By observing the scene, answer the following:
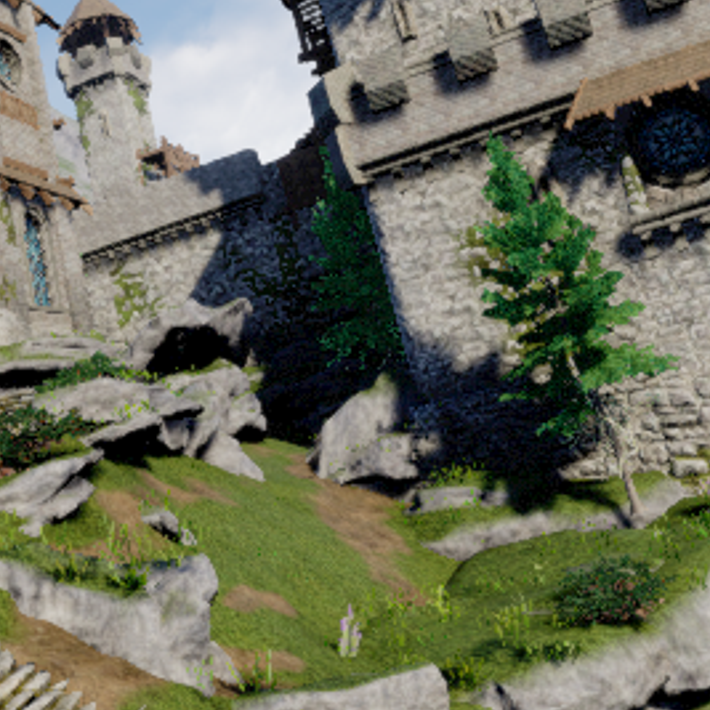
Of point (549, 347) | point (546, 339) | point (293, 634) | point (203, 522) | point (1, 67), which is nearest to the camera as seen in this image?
point (293, 634)

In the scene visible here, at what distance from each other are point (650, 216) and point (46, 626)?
20232mm

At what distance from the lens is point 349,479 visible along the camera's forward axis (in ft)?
89.6

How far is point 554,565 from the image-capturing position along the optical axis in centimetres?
2014

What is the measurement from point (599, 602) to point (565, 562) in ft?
12.8

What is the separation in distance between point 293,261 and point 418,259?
1623 cm

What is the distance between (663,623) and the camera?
16687mm

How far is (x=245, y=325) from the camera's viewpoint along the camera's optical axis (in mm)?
35172

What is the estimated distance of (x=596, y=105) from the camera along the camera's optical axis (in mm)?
25577

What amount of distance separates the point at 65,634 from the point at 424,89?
20864 mm

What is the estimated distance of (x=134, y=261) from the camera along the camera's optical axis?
45936 mm

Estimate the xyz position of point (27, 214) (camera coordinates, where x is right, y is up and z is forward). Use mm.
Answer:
(-12819, 5585, 31946)

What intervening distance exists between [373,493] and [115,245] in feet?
83.3

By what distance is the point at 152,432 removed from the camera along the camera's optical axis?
20020 mm

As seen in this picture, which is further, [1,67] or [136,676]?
[1,67]

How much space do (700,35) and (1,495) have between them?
2305 centimetres

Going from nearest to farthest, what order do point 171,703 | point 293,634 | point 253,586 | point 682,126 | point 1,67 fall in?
point 171,703 < point 293,634 < point 253,586 < point 682,126 < point 1,67

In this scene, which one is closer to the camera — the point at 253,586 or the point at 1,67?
the point at 253,586

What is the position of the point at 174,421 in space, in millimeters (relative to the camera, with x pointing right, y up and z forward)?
(-4894, -1654, 22868)

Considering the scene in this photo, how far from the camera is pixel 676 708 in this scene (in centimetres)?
1650

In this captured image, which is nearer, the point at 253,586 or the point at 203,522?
the point at 253,586

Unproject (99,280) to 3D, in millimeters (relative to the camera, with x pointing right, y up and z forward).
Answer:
(-14361, 4329, 46516)

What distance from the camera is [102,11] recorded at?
72955mm
